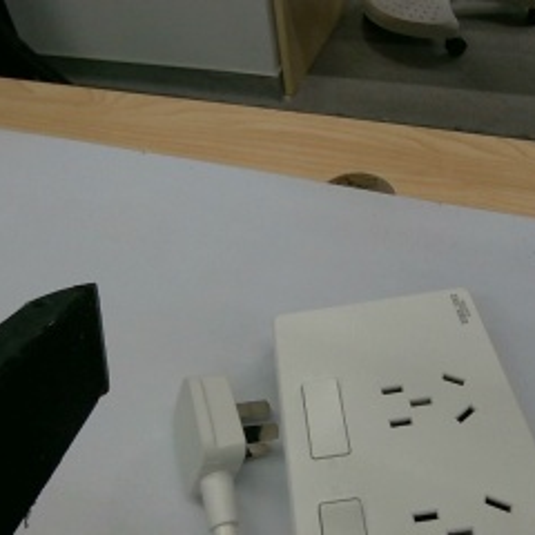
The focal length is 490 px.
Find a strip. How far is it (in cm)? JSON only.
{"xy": [417, 424], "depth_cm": 17.2}
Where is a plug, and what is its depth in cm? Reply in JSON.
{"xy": [215, 435], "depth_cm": 16.7}
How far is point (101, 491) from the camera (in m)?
0.192
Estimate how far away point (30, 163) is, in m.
0.344
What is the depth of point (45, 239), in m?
0.291
